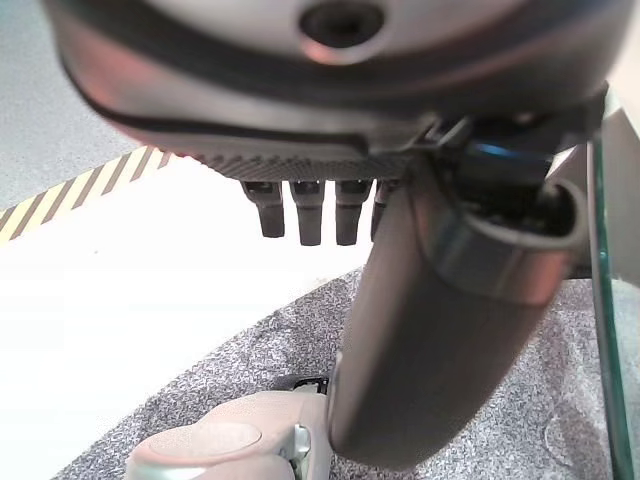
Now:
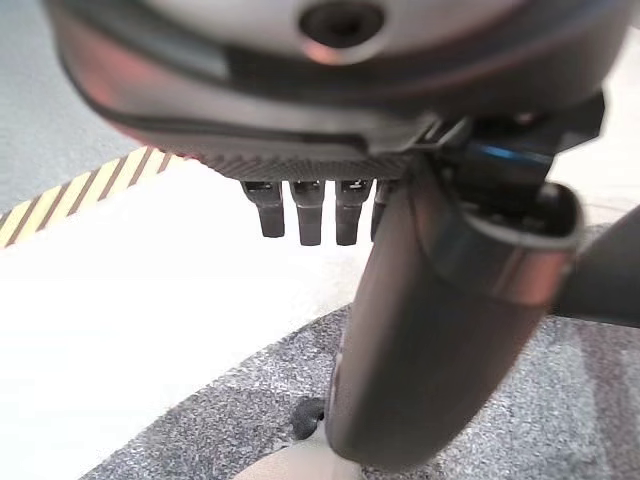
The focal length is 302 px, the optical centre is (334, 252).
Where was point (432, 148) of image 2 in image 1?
on the gripper
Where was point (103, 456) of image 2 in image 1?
[83, 449]
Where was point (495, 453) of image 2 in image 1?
hidden
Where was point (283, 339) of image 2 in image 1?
[258, 323]
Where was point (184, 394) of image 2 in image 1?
[165, 381]
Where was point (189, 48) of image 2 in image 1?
on the gripper
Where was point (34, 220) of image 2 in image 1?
[8, 229]
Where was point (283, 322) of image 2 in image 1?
[258, 307]
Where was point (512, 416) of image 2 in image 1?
hidden
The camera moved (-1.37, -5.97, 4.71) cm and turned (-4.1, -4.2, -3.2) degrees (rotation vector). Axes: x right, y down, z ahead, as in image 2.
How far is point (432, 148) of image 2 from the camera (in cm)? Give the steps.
Match in image 1: it moves with the camera, so can't triangulate
Depth by eye ≈ 6.1 cm
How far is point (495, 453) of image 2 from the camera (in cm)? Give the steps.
Match in image 1: hidden, so can't triangulate
Depth by eye ≈ 41.0 cm
